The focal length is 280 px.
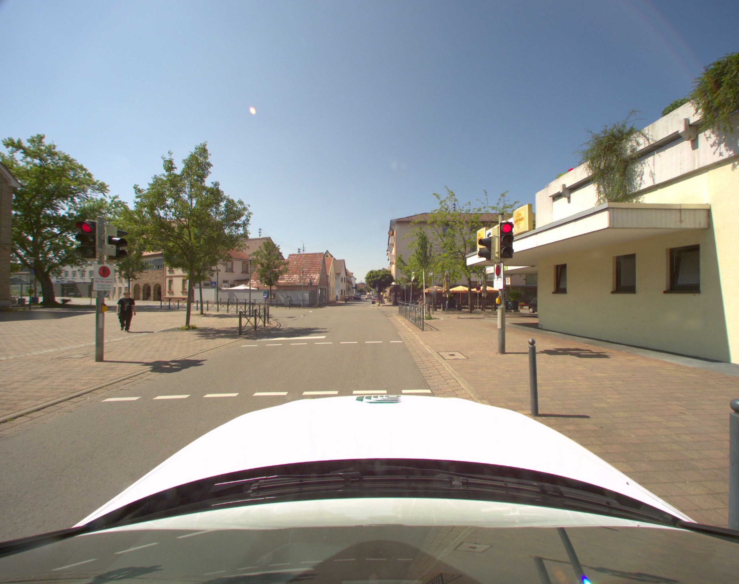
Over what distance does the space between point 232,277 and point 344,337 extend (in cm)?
4261

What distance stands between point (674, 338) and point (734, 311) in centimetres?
119

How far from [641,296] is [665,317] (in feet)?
2.27

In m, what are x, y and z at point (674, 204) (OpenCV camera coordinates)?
(6.70, -1.90, 6.19)

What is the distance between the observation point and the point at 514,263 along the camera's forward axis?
12446 mm

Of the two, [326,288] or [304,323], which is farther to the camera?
[326,288]

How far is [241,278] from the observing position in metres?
46.9

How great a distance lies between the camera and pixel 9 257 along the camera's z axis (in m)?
21.4

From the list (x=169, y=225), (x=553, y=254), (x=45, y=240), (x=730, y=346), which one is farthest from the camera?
(x=45, y=240)

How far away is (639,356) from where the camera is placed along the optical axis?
5753mm

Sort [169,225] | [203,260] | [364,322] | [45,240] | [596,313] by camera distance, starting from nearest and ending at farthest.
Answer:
[596,313]
[169,225]
[203,260]
[364,322]
[45,240]

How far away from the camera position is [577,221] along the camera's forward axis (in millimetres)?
6272

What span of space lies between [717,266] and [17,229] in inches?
1758

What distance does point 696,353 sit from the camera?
5.74 m

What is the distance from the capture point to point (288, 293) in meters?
34.3

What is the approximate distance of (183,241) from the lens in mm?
12839

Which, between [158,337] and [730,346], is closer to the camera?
[730,346]

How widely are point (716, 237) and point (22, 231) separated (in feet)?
146

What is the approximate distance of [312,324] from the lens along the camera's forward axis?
14.8 meters

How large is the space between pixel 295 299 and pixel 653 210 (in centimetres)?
3249

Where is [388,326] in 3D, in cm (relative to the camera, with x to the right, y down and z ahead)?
(62, 163, 1268)

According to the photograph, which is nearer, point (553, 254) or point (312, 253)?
point (553, 254)

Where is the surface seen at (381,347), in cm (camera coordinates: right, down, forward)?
(19, 151, 742)
